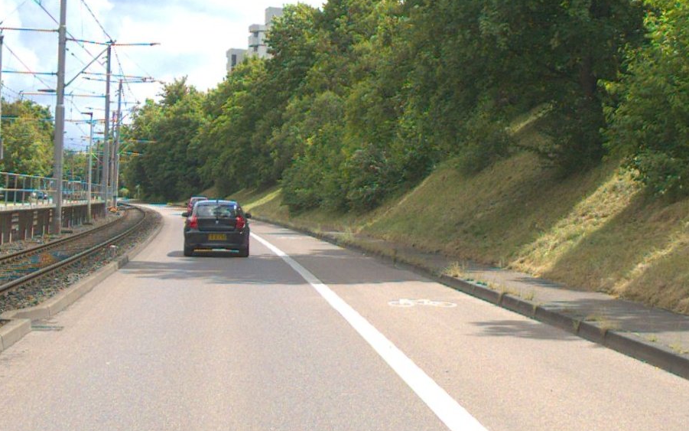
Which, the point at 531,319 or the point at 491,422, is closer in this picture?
the point at 491,422

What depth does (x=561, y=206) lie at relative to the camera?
28.1 metres

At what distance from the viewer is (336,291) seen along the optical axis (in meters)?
20.6

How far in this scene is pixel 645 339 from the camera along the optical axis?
494 inches

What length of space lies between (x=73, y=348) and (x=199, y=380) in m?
2.48

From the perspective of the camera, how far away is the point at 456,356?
1234cm

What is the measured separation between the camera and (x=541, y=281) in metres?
21.4

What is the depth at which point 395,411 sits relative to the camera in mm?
9081

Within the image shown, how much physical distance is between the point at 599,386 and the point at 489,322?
5.44m

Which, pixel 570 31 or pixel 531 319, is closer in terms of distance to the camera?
pixel 531 319

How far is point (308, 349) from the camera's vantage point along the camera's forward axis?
1280cm

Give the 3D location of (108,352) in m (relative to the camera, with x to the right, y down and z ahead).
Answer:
(-2.33, 1.29, 12.14)

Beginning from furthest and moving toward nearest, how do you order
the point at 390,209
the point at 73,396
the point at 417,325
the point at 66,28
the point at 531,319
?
1. the point at 390,209
2. the point at 66,28
3. the point at 531,319
4. the point at 417,325
5. the point at 73,396

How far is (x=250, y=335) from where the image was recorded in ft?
45.2

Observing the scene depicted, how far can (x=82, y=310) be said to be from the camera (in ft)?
54.4

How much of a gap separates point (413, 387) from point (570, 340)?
161 inches

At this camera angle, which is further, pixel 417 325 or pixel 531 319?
pixel 531 319

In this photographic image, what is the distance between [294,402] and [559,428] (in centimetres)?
205

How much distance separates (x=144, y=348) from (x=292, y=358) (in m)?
1.66

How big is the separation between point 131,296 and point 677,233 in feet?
27.9

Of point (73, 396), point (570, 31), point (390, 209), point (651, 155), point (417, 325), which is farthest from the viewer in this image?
point (390, 209)

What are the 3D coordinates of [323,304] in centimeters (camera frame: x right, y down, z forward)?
(-31, 125, 1833)

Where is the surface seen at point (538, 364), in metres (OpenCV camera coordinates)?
(1.84, 1.34, 11.87)
